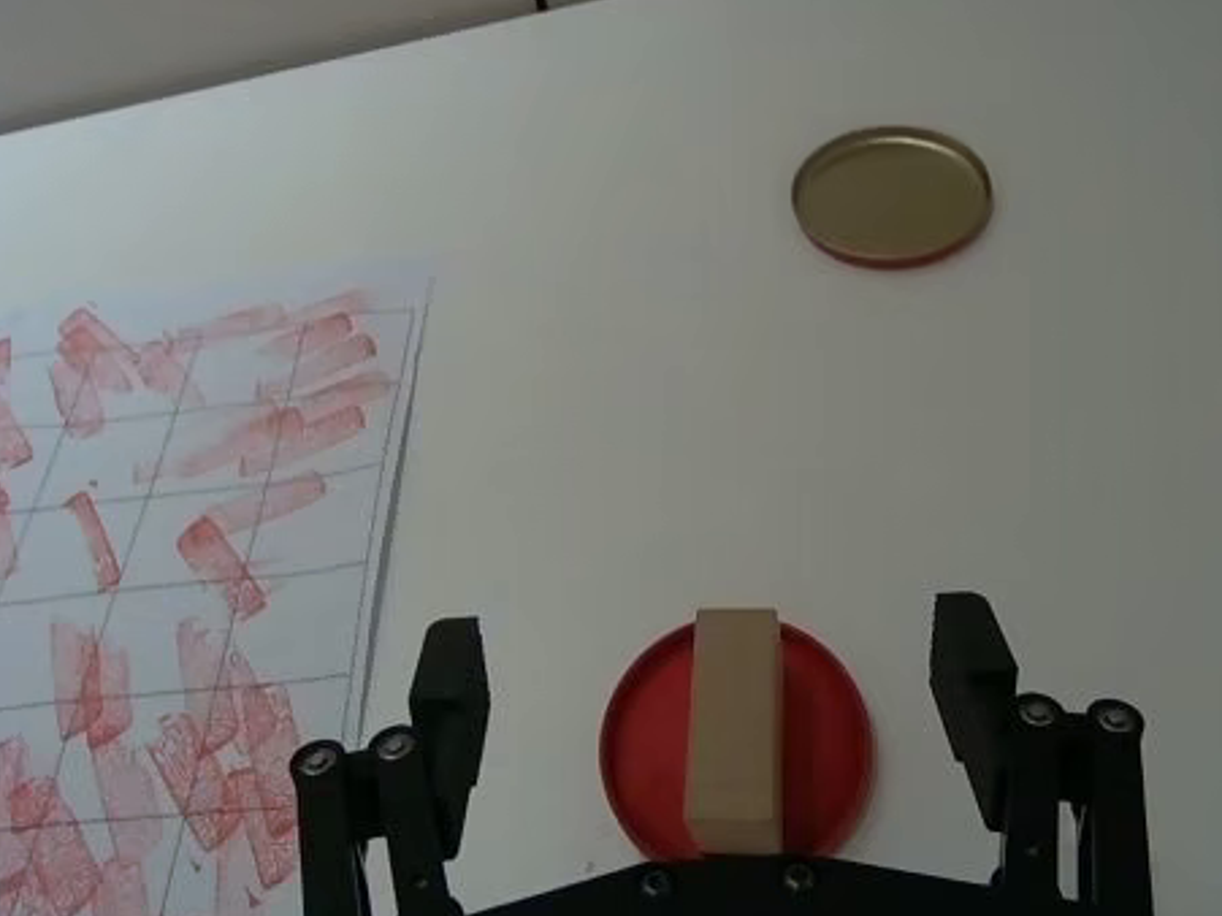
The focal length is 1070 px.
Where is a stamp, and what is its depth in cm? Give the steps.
Pixel: (735, 722)
Endpoints: (692, 730), (781, 730)
Apparent size = 781 - 692 = 89 px
Actual size ~ 1.9 cm
Distance = focal length * actual size / apparent size = 1070 * 1.9 / 89 = 22.8 cm
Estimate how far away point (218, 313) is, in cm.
37.9
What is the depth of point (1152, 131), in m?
0.38
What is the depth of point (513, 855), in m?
0.25
